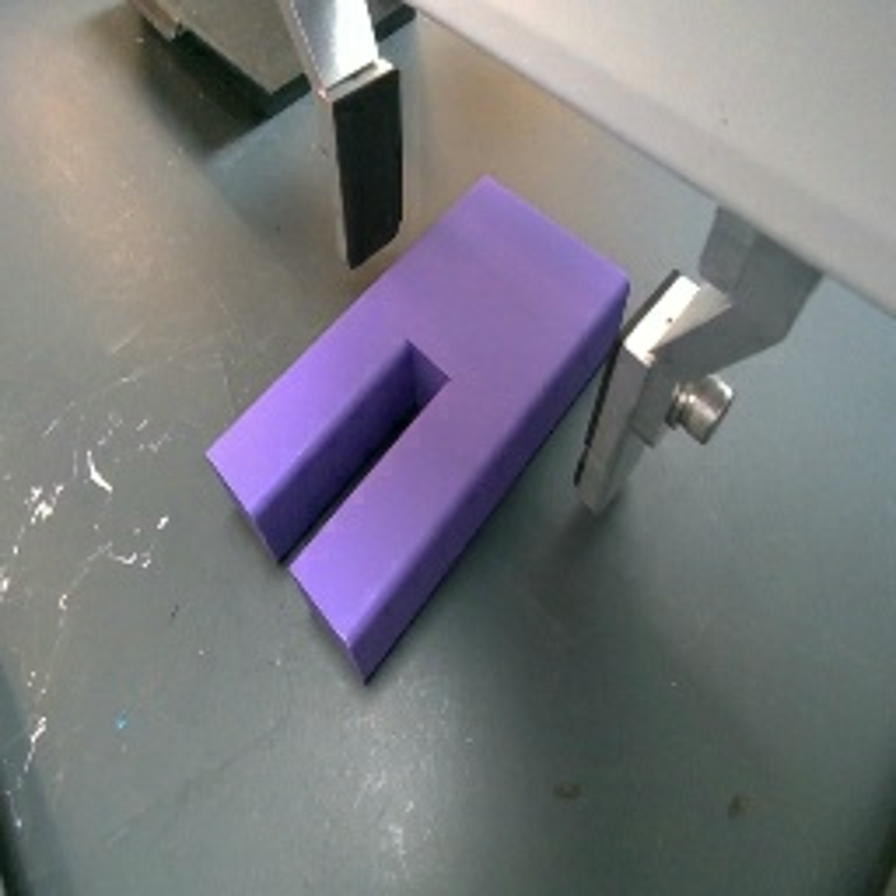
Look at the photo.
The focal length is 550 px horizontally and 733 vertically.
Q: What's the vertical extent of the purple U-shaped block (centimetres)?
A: 2.0 cm
